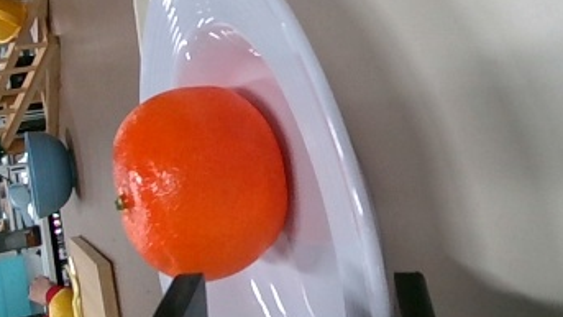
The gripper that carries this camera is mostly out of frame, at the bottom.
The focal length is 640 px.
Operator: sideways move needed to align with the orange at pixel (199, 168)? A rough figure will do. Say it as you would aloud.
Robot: left: four centimetres
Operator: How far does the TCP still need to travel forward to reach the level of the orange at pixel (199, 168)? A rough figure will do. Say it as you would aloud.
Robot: six centimetres
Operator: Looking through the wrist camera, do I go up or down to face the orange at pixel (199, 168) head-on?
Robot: up
